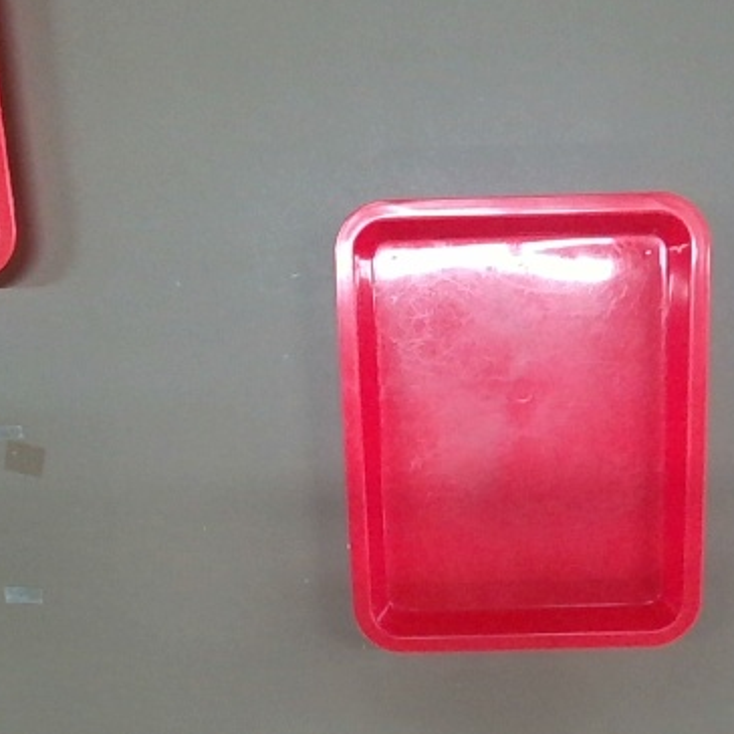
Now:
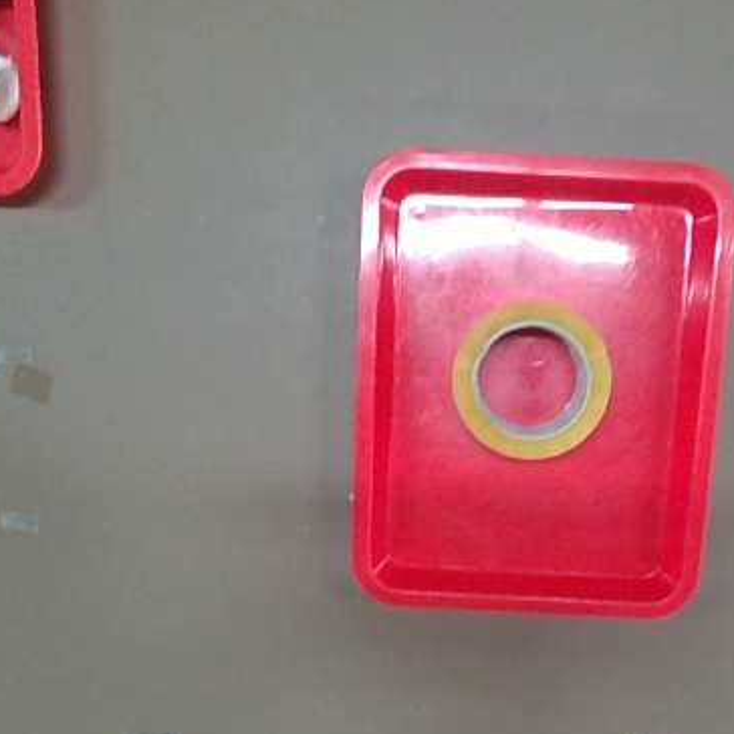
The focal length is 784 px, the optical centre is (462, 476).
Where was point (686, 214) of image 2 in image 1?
[659, 242]
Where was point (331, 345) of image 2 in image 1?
[317, 399]
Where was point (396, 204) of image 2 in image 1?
[369, 255]
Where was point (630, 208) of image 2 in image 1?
[602, 241]
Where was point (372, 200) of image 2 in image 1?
[344, 253]
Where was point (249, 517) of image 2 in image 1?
[248, 574]
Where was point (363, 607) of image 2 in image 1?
[370, 655]
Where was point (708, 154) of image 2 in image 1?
[676, 180]
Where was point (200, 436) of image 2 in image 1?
[194, 498]
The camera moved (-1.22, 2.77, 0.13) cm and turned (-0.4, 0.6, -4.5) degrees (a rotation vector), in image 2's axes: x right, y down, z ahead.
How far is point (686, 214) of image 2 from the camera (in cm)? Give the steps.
Match in image 1: (659, 242)
Lens distortion: small
Without the rotation = (659, 242) rotated by (0.4, -0.6, 4.5) degrees = (669, 253)
Disparity in y = 253 - 214 = 39 px
Pixels from centre = 253 - 476 = -223 px
Depth = (focal length × move down - pixels from centre × move ahead) / disparity = (784 × 2.77 - (-223) × 0.13) / 39 = (2171.68 - (-28.99)) / 39 = 2200.67 / 39 = 56.4 cm
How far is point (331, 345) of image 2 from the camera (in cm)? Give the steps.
Match in image 1: (317, 399)
Lens distortion: small
Without the rotation = (317, 399) rotated by (0.4, -0.6, 4.5) degrees = (315, 382)
Disparity in y = 382 - 345 = 37 px
Pixels from centre = 382 - 476 = -94 px
Depth = (focal length × move down - pixels from centre × move ahead) / disparity = (784 × 2.77 - (-94) × 0.13) / 37 = (2171.68 - (-12.22)) / 37 = 2183.9 / 37 = 59.0 cm
